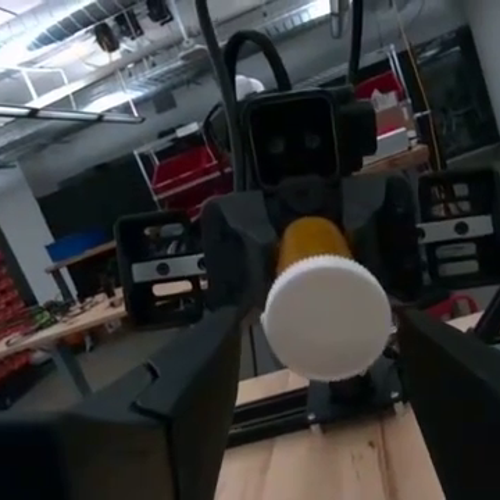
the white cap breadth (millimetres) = 25
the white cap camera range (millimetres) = 90
